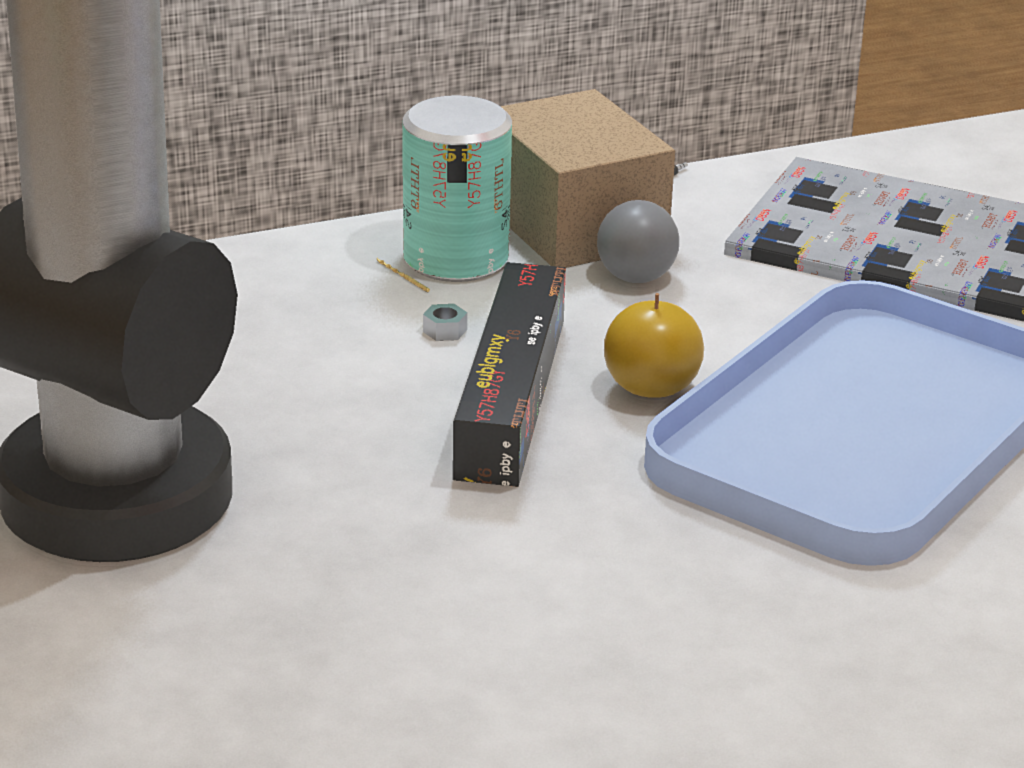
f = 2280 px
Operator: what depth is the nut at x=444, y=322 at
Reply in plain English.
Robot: Maybe 1.49 meters.
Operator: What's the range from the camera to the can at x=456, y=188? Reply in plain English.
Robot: I'd say 1.53 meters.
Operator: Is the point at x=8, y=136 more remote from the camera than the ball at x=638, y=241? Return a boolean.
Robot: true
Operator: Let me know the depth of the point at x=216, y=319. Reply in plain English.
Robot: 1.27 meters from the camera.
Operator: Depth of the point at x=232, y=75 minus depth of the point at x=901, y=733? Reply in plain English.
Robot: Depth difference is 0.76 meters.
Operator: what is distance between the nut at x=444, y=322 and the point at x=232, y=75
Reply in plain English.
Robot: Approximately 0.52 meters.
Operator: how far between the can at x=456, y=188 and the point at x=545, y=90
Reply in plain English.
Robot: Just about 0.54 meters.
